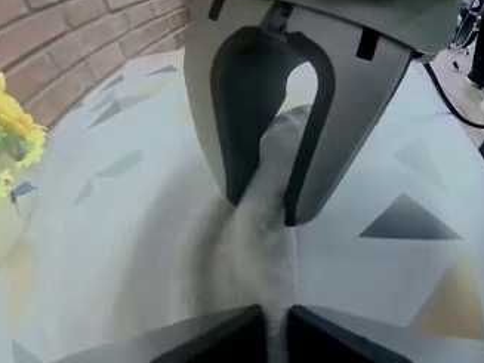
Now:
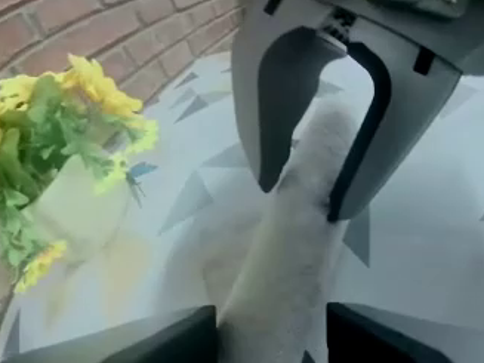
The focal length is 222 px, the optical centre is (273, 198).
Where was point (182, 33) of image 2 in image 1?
[114, 34]
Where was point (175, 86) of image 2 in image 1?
[101, 89]
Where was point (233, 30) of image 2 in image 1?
[174, 30]
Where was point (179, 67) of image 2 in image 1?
[108, 69]
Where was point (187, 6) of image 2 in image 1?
[121, 7]
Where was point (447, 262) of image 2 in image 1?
[311, 281]
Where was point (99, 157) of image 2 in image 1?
out of view
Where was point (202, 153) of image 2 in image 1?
[100, 162]
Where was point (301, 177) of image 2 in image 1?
moved
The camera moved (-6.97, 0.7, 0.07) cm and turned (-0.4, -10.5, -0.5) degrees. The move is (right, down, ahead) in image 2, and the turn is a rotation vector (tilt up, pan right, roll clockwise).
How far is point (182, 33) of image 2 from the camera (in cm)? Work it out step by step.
Same point in image 1: (114, 34)
Lens distortion: too large to triangulate
Estimated depth ~ 41.8 cm
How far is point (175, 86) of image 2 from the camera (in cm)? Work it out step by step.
Same point in image 1: (101, 89)
Lens distortion: too large to triangulate
Estimated depth ~ 39.8 cm
